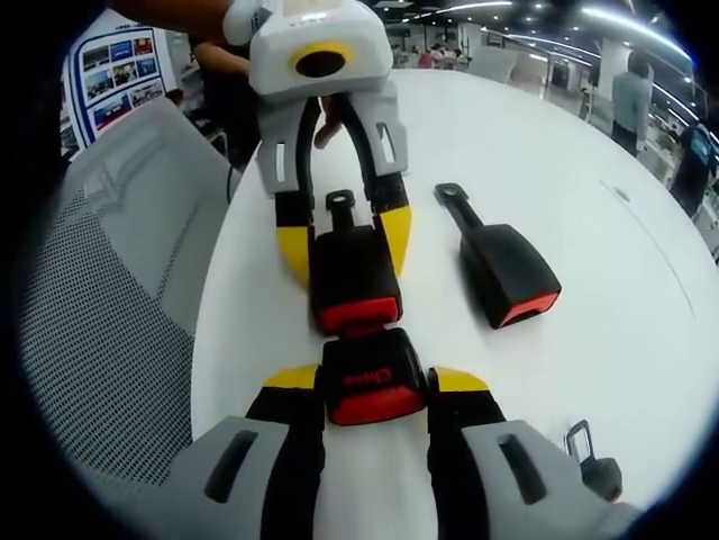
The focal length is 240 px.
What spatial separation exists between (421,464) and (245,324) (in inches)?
5.86

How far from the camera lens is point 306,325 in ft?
0.499

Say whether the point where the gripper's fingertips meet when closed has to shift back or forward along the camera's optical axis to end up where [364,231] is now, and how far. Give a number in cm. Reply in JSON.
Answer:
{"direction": "forward", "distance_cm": 4.2}

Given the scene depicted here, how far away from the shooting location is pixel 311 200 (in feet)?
0.504

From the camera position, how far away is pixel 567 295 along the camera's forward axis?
5.45 inches

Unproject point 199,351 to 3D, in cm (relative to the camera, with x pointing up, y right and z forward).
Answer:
(-6.7, -13.1, 14.2)

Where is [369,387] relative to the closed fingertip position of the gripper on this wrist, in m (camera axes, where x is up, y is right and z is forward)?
(0.005, -0.003, -0.025)

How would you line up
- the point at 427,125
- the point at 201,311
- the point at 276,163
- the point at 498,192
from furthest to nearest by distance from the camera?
the point at 427,125 → the point at 498,192 → the point at 201,311 → the point at 276,163

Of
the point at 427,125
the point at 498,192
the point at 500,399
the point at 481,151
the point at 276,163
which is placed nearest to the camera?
the point at 500,399

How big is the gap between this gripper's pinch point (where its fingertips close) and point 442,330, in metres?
0.050

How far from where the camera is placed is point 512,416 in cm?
9.7

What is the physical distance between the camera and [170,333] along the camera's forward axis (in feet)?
0.760

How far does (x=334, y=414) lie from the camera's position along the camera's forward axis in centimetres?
9.7

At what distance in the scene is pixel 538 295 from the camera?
11.3cm

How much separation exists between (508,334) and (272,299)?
0.552 ft

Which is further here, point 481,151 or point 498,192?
point 481,151

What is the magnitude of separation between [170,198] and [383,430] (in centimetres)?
33.1

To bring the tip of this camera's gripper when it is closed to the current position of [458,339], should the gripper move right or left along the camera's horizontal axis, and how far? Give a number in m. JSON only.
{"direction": "right", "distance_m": 0.053}

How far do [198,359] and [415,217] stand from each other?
21.9 centimetres

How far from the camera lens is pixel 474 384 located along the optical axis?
83 mm

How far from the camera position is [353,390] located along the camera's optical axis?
10.0 centimetres

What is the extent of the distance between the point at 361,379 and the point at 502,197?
22.6 centimetres

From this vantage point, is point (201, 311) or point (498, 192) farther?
point (498, 192)

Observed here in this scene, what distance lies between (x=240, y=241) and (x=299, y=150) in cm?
12.7

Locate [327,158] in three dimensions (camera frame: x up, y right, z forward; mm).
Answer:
(150, -55, 304)

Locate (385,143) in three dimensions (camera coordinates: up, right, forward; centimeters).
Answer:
(7.8, 1.2, 13.7)
